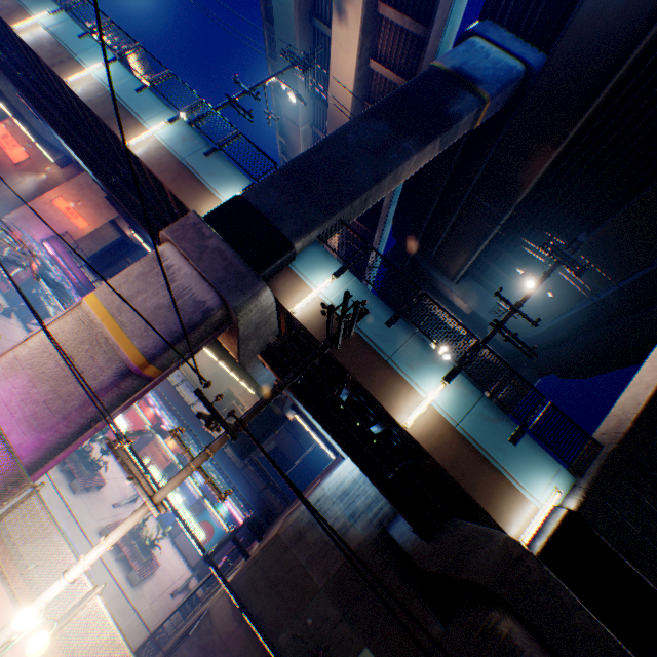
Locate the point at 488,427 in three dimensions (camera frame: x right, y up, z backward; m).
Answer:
(4.76, -2.96, -9.80)

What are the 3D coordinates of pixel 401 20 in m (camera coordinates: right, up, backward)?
(3.80, 15.98, -17.02)

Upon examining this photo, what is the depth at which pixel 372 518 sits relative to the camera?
16.7 metres

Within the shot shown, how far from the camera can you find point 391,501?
12.5 metres

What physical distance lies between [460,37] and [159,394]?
97.4 ft

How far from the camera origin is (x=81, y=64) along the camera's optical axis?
49.4 feet

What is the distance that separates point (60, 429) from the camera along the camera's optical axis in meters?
9.00

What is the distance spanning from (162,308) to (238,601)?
41.9ft

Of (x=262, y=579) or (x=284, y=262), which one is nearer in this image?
(x=284, y=262)

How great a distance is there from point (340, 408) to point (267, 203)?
8.27m

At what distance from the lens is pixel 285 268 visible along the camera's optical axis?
11.6 m

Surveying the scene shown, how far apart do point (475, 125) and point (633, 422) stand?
13.2m

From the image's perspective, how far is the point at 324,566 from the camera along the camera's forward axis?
15.9m

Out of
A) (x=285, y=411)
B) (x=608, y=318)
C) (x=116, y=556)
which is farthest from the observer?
(x=285, y=411)

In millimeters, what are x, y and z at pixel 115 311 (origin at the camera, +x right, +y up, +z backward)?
(-6510, 518, -10039)

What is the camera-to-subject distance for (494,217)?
20.4 m

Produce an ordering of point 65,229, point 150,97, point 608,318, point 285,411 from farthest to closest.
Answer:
1. point 65,229
2. point 285,411
3. point 608,318
4. point 150,97

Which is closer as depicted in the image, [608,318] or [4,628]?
[4,628]

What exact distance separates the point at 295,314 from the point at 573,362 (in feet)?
68.6

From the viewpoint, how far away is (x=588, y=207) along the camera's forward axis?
1762 cm

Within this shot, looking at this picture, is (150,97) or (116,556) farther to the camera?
(116,556)

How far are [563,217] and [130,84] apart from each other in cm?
2316

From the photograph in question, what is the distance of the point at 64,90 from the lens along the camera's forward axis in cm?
1694
